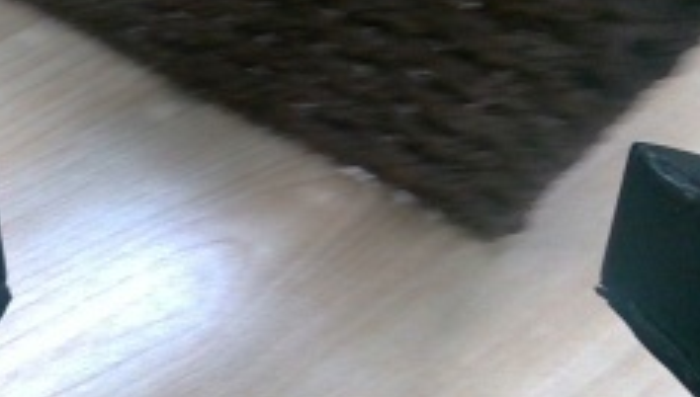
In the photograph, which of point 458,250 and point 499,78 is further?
point 458,250

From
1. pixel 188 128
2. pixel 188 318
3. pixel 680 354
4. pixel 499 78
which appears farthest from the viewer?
pixel 188 128

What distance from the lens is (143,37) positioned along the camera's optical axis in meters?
0.178

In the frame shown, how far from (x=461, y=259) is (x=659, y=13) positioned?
0.284 feet

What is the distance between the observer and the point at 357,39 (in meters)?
0.141

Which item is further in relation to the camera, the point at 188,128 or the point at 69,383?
the point at 188,128

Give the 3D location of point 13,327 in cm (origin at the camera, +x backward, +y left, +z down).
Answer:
(-15.1, 8.4, 3.2)

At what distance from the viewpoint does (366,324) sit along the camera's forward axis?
0.547ft

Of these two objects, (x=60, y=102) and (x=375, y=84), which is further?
(x=60, y=102)

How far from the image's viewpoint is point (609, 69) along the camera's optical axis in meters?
0.120

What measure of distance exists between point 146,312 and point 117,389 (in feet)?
0.065

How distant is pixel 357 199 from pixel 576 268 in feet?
0.201

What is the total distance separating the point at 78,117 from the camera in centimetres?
17.8

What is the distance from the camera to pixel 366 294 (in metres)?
0.170

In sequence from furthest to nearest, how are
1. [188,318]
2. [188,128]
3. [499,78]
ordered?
[188,128], [188,318], [499,78]

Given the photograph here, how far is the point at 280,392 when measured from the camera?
0.513 ft

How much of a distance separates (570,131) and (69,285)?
0.404 feet

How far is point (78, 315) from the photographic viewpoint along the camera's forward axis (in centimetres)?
15.5

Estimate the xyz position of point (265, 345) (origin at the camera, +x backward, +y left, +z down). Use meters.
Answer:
(-0.160, 0.022, 0.036)

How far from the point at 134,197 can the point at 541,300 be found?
4.40 inches

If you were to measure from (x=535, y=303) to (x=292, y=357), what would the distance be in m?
0.065

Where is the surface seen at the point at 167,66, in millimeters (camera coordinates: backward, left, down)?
(-184, 54, -39)

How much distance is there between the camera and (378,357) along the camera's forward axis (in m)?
0.164
